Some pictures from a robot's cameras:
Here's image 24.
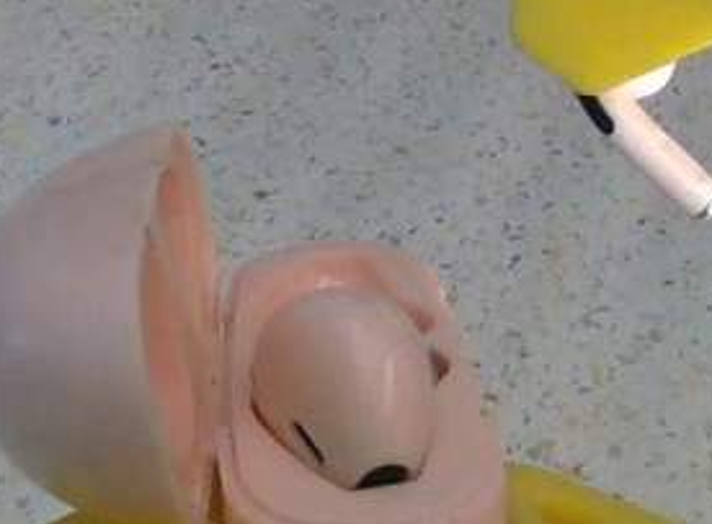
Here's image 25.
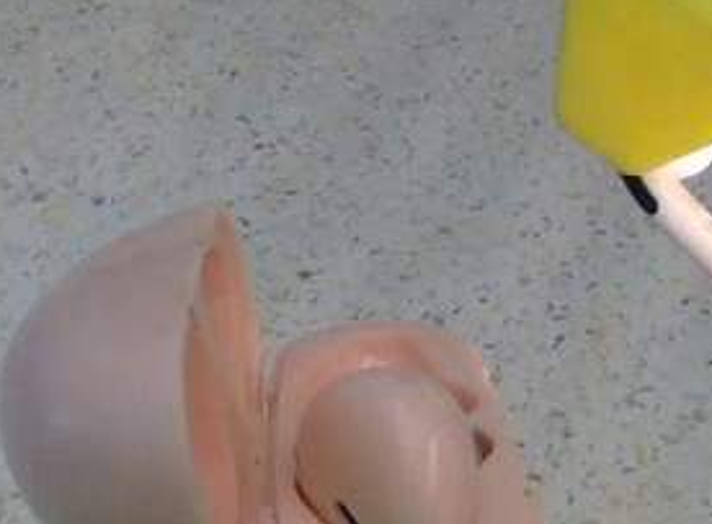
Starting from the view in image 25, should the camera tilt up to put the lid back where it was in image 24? no
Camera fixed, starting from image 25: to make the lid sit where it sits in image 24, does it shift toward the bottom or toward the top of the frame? toward the top
